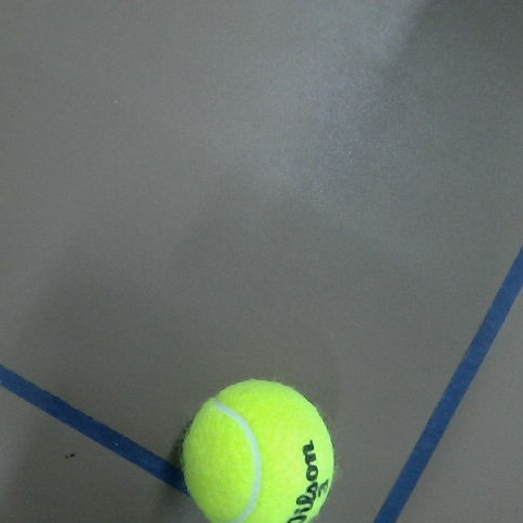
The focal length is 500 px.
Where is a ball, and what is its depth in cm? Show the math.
Pixel: (258, 458)
Endpoints: (182, 451), (332, 451)
Apparent size = 332 − 182 = 150 px
Physical size ≈ 6.6 cm
Distance = focal length × physical size ÷ apparent size = 500 × 6.6 ÷ 150 = 22.0 cm
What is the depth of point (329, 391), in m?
0.266
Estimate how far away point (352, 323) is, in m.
0.269
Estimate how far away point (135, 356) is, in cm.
26.8
